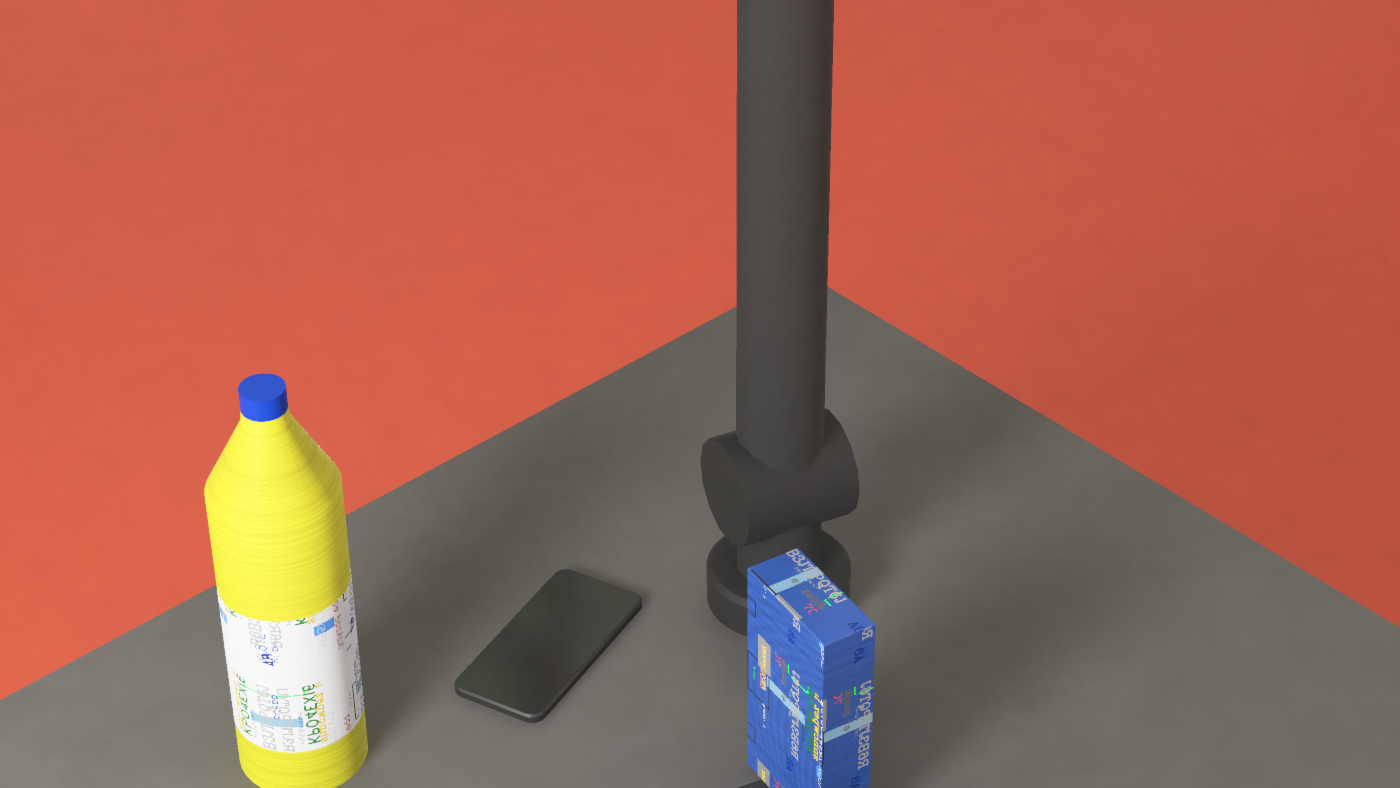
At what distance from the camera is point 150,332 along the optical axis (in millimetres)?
3574

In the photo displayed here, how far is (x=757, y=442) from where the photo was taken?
2.133 meters

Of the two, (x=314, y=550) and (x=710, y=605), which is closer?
(x=314, y=550)

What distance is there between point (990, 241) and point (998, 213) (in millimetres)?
63

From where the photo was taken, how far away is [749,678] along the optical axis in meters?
2.058

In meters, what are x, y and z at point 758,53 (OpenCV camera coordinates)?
(0.037, -0.214, 1.947)

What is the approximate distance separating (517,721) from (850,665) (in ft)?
0.958

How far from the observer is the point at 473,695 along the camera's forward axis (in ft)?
7.081

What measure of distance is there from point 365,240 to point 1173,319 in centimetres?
96.7

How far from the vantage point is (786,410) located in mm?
2110

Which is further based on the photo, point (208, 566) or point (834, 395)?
point (208, 566)

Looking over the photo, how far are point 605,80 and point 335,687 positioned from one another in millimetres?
2064

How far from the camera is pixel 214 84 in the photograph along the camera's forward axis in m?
4.019

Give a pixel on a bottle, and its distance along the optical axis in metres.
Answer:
[286,598], 1.986 metres

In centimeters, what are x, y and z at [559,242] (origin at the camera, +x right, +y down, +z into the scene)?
(-16.9, -18.2, 371.7)

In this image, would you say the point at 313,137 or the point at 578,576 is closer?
the point at 578,576

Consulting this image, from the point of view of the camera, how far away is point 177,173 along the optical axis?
12.622 feet

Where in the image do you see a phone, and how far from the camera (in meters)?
[548,646], 2.197 meters

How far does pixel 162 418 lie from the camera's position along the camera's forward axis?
3.441 m
